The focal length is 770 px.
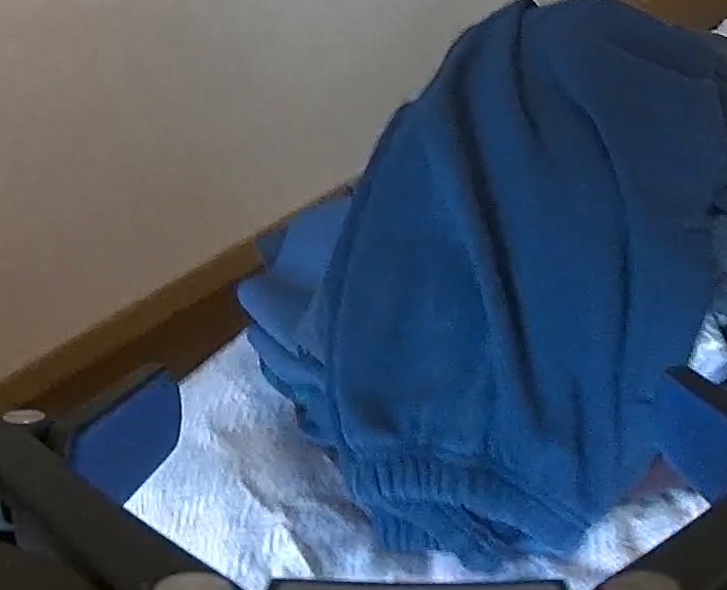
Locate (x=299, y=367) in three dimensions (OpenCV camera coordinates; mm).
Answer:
(-42, 48, 507)

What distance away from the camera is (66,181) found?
141.7 centimetres

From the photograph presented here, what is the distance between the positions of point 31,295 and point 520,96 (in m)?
1.301

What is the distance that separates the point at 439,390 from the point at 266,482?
0.178m

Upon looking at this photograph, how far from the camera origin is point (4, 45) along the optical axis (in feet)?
3.997

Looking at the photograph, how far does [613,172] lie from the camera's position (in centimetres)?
40.6

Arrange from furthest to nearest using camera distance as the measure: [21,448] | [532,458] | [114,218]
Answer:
[114,218]
[532,458]
[21,448]

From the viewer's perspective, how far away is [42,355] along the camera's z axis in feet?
5.165

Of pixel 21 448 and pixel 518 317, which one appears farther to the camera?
pixel 518 317

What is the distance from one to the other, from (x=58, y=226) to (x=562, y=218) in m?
1.276

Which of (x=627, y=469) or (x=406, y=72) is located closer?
(x=627, y=469)

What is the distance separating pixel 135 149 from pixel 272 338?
41.17 inches

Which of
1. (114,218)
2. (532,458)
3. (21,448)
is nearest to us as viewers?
(21,448)

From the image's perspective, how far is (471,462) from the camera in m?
0.388

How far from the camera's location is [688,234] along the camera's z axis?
1.258 ft

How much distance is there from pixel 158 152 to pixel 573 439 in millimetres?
1290

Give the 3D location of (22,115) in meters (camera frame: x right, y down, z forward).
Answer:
(-0.639, -0.317, 1.303)

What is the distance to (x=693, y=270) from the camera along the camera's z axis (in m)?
0.378

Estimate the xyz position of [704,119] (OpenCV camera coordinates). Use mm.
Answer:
(206, -103, 423)

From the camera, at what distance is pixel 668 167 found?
40.3 cm

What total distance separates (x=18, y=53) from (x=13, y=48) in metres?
0.014

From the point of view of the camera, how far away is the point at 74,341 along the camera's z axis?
1603 mm

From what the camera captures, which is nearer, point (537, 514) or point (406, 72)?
point (537, 514)
